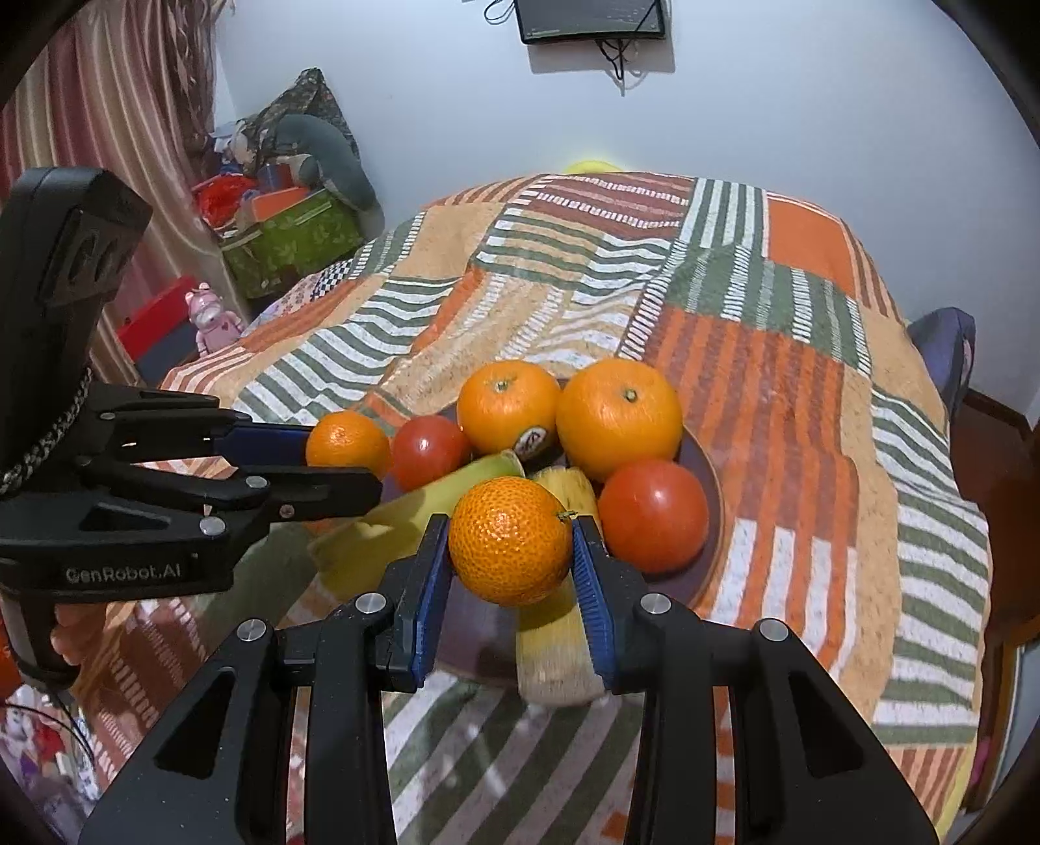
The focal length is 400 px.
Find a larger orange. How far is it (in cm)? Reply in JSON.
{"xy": [511, 529], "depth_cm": 9.8}
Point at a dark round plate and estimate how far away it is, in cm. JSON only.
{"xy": [478, 635], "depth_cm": 16.2}
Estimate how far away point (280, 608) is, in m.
0.185
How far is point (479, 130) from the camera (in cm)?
102.1
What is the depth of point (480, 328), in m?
0.340
